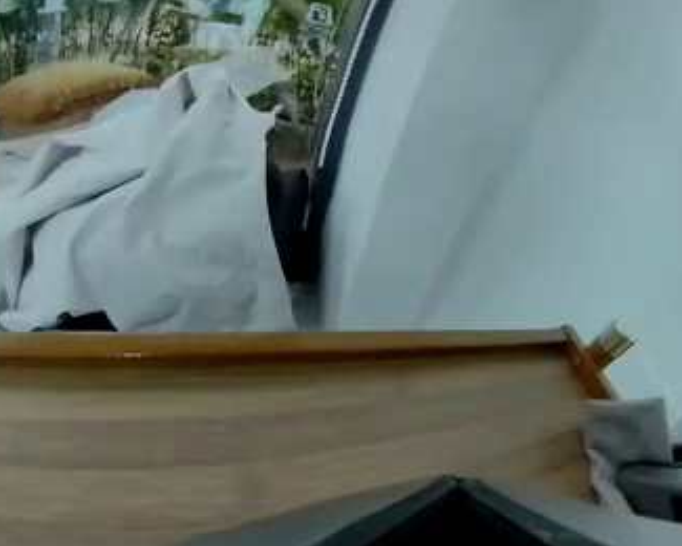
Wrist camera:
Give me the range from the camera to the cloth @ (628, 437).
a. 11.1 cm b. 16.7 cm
a
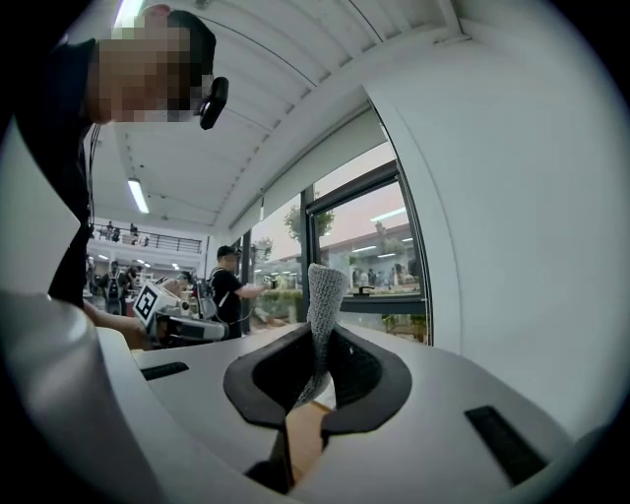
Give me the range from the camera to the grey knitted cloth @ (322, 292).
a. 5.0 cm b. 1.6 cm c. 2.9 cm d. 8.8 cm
d
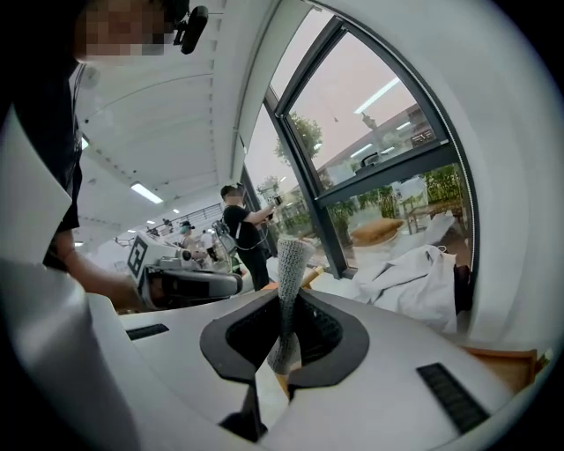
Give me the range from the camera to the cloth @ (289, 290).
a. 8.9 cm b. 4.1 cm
a
